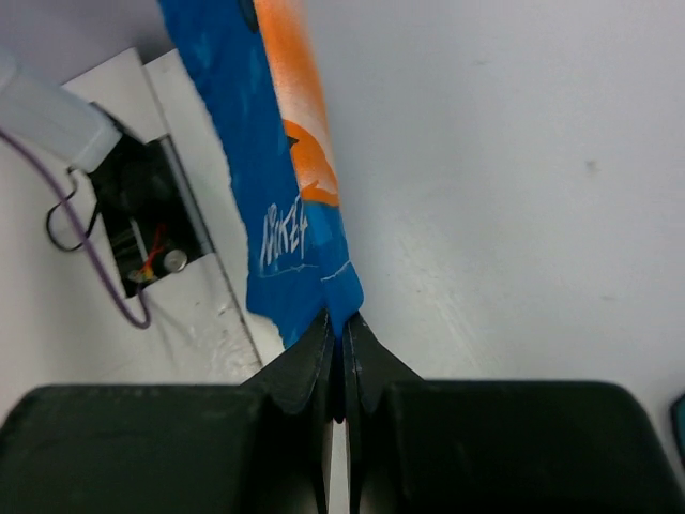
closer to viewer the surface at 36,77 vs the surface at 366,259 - the surface at 36,77
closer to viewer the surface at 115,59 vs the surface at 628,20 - the surface at 628,20
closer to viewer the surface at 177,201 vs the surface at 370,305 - the surface at 370,305
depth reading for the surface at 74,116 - 39.1 cm
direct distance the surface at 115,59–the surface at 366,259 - 52.1 cm
